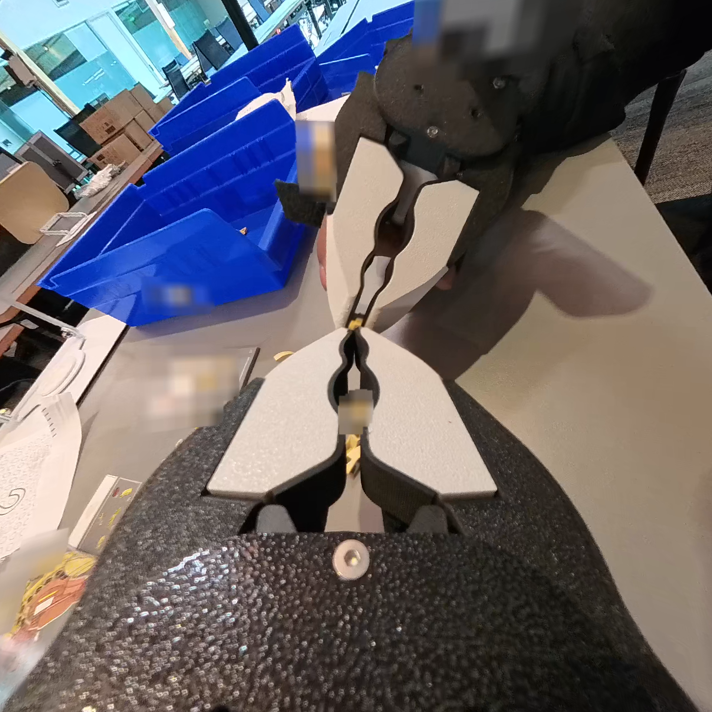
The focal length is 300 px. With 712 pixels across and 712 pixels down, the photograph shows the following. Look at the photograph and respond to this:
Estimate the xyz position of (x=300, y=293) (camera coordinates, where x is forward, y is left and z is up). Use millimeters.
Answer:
(299, 55, 63)

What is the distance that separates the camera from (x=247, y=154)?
38.2 centimetres

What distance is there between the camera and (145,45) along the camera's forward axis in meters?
4.844

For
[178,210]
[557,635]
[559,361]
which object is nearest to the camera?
[557,635]

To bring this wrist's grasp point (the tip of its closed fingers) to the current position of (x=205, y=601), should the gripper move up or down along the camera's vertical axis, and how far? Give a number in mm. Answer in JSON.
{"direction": "down", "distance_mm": 47}

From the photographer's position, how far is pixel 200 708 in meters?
0.036

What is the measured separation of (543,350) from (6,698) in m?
0.350

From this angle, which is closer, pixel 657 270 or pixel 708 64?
pixel 657 270

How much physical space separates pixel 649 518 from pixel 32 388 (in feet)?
2.229

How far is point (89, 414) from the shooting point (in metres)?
0.345

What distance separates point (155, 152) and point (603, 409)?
2.524 metres

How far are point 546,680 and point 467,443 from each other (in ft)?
0.135

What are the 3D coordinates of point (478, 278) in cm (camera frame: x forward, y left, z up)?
(21.8, -8.9, 5.7)

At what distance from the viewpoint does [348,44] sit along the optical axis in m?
0.743

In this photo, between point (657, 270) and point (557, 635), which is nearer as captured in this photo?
point (557, 635)

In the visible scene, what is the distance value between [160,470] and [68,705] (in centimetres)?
3.7

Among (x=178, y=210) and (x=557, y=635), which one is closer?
(x=557, y=635)

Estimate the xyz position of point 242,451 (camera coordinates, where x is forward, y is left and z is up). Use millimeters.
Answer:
(71, 27, -23)

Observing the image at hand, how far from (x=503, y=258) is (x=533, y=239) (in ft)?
0.082

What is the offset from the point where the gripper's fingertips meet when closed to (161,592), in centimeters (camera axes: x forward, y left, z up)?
(-9.8, 2.9, -4.7)

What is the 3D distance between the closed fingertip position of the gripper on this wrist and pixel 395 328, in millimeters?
89

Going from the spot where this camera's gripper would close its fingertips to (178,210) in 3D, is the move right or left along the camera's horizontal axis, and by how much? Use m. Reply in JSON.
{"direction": "left", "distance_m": 0.275}

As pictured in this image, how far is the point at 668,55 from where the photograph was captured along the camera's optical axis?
218 mm

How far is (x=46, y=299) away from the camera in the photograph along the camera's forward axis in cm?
138.1

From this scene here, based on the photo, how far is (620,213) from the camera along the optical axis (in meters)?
0.197

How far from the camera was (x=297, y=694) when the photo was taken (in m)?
0.037

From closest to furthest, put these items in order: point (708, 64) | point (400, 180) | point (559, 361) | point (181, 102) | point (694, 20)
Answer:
1. point (400, 180)
2. point (559, 361)
3. point (694, 20)
4. point (181, 102)
5. point (708, 64)
